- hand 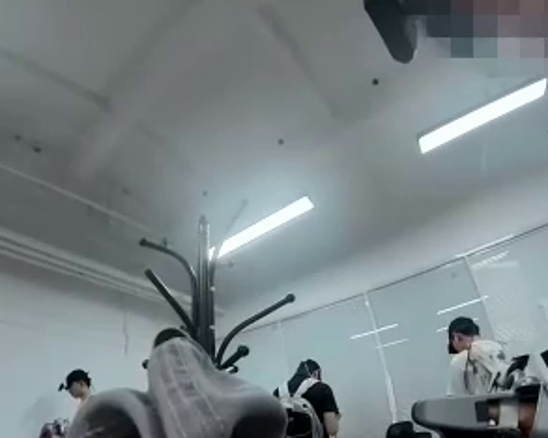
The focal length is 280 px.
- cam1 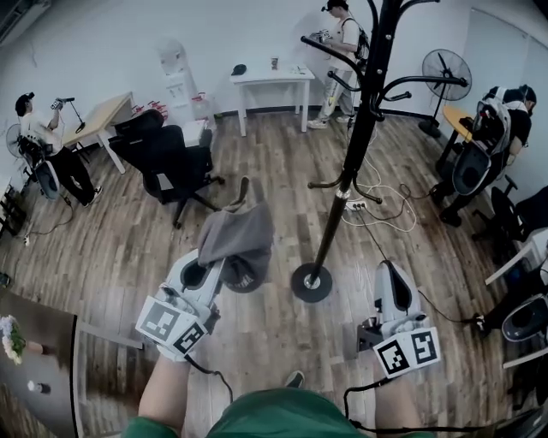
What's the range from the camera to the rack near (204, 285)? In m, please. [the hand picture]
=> The camera is 0.64 m from the rack near (204, 285).
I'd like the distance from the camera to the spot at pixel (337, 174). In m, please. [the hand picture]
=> I'd estimate 3.78 m.
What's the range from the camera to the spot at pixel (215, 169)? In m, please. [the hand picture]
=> Depth: 3.46 m.
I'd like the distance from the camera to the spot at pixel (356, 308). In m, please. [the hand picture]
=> Its depth is about 3.38 m.
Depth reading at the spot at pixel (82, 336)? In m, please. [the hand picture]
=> Roughly 2.48 m from the viewpoint.
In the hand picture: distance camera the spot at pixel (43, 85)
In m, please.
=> It's roughly 2.09 m from the lens.
